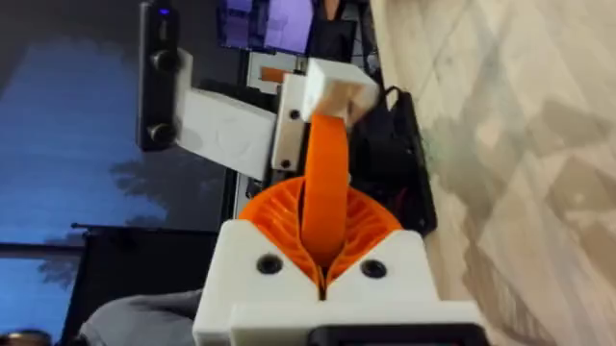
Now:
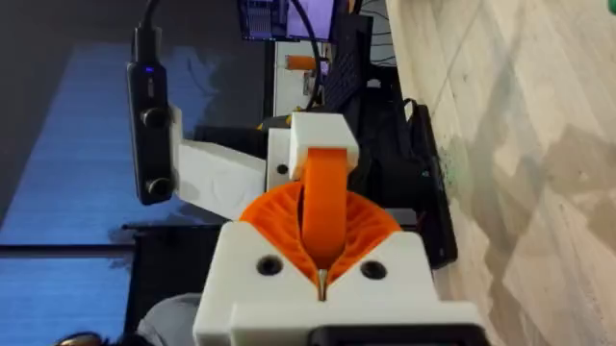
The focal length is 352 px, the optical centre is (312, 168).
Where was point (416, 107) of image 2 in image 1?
[400, 94]
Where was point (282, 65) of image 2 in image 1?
[255, 76]
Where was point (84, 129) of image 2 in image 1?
[39, 120]
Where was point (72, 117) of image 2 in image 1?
[27, 106]
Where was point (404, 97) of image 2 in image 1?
[387, 86]
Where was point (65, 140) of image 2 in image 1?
[16, 130]
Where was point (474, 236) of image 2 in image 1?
[454, 207]
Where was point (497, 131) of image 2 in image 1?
[480, 105]
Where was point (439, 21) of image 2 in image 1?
[426, 17]
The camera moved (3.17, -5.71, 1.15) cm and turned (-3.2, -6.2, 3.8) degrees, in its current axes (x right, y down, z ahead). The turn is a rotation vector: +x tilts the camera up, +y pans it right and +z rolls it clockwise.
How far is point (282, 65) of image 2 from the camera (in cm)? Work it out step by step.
Match in image 1: (255, 76)
Lens distortion: small
Without the rotation = (255, 76) rotated by (3.2, 6.2, -3.8) degrees = (286, 59)
Parallax in y = 59 − 65 = -6 px, too small to triangulate
Depth by eye ≈ 229.8 cm
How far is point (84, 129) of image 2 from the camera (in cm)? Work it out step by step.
Match in image 1: (39, 120)
Lens distortion: small
Without the rotation = (39, 120) rotated by (3.2, 6.2, -3.8) degrees = (91, 120)
Parallax in y = 120 − 129 = -9 px, too small to triangulate
Depth by eye ≈ 212.2 cm
